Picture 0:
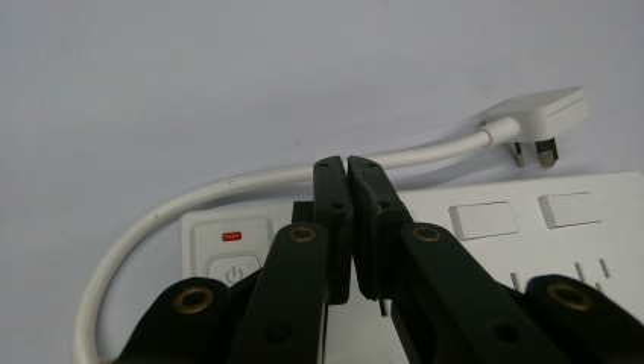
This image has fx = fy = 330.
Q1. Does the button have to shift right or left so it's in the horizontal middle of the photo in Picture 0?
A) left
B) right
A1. A) left

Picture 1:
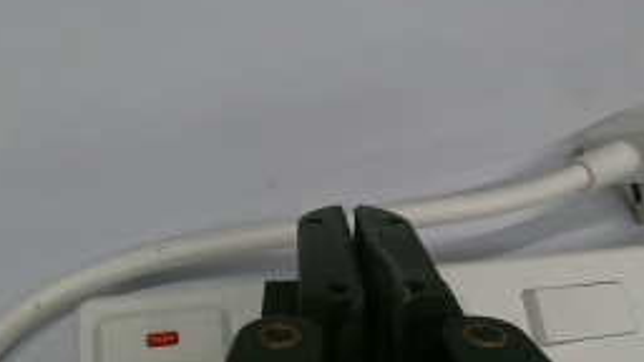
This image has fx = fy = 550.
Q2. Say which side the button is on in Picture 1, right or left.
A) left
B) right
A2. B) right

